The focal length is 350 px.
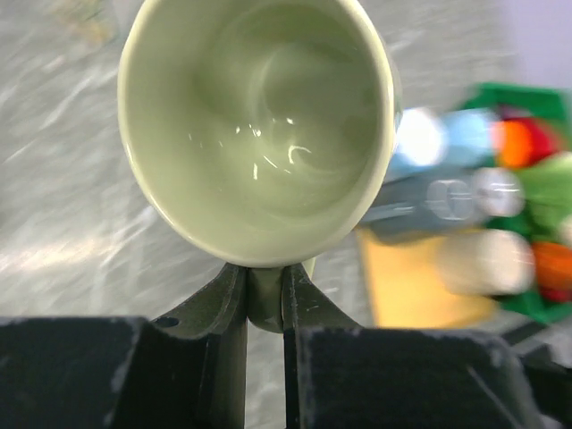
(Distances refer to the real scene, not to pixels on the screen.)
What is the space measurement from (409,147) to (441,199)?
72mm

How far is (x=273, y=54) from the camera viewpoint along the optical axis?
0.133 meters

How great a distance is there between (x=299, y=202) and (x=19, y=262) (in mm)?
313

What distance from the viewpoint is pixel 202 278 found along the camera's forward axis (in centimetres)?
38.1

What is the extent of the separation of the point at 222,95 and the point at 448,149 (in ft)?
1.270

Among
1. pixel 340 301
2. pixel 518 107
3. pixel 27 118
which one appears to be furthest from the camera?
pixel 518 107

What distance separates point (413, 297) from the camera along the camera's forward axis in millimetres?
485

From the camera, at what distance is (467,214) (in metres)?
0.396

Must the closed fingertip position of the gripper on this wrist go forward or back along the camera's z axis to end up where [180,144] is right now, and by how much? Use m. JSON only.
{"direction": "back", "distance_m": 0.028}

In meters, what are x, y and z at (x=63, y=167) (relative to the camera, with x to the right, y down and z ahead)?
(-0.221, -0.049, 0.346)

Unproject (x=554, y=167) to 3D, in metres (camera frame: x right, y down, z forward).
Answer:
(0.403, -0.074, 0.517)

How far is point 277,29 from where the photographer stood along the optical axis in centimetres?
12.3

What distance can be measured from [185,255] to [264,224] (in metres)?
0.275

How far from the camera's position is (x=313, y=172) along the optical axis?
0.146m

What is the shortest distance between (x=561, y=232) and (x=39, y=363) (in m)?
0.635

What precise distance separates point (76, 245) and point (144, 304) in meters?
0.087

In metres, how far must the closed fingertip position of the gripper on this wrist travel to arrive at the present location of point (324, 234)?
0.054

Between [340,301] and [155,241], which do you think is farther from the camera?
[340,301]

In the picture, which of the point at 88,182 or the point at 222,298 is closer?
the point at 222,298

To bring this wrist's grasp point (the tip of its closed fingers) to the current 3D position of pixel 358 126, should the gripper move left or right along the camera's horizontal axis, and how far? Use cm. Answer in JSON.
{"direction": "right", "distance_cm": 3.5}

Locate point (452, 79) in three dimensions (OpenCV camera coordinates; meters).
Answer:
(0.292, -0.238, 0.604)

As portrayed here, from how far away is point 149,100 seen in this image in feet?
0.353

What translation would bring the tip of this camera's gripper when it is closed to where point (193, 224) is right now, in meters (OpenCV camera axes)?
(-0.022, -0.015, -0.041)

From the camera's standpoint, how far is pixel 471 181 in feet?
1.495

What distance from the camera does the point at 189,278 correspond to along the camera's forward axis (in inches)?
14.76

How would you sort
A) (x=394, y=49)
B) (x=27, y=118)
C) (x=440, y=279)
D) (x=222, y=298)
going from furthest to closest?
1. (x=394, y=49)
2. (x=440, y=279)
3. (x=27, y=118)
4. (x=222, y=298)
